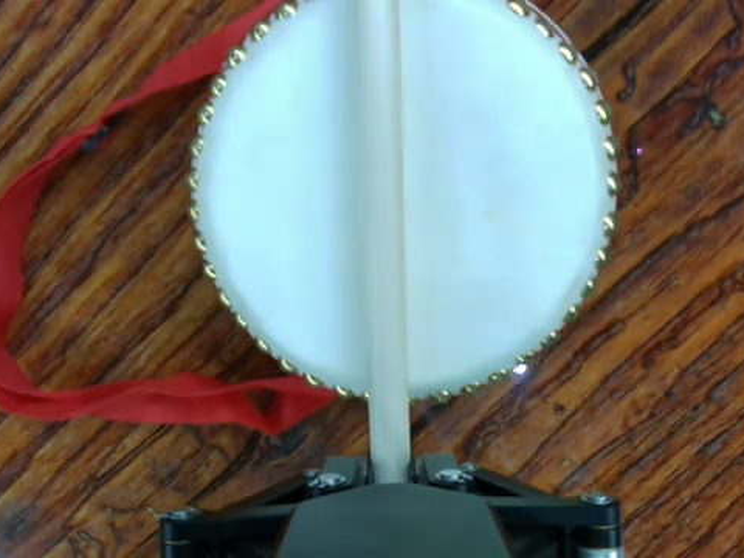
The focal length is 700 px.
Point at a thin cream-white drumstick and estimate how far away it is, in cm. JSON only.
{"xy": [380, 75], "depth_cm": 21.3}
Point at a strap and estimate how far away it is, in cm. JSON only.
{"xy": [183, 400], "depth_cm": 38.7}
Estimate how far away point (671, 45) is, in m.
0.355
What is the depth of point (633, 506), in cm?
40.8
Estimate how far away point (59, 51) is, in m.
0.365
